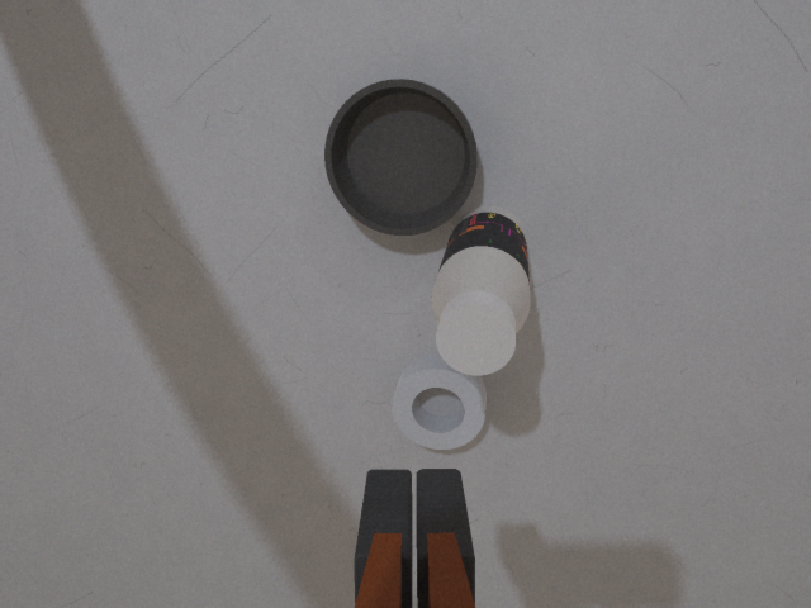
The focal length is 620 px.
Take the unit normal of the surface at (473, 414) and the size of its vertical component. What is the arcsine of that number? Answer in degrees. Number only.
90
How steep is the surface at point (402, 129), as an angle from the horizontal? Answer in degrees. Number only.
0
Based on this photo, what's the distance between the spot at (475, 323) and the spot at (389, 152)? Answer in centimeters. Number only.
14
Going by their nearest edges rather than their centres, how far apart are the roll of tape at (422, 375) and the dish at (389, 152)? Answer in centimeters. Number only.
8
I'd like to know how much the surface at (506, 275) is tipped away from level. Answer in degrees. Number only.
72
